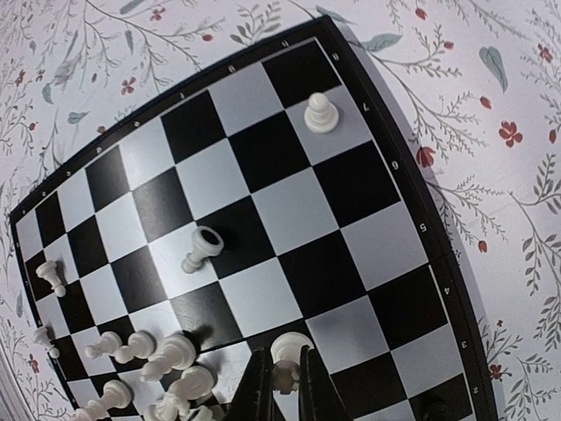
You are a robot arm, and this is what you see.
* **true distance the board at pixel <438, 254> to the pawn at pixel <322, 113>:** 8.3 cm
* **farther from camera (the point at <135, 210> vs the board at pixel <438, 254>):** the point at <135, 210>
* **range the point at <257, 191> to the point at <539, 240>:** 16.5 cm
